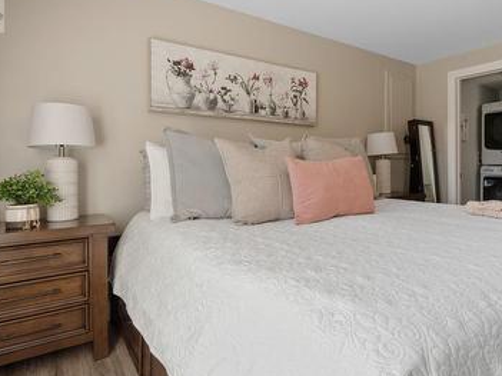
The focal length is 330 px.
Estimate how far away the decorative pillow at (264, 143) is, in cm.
217.6
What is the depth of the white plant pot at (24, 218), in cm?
158.6
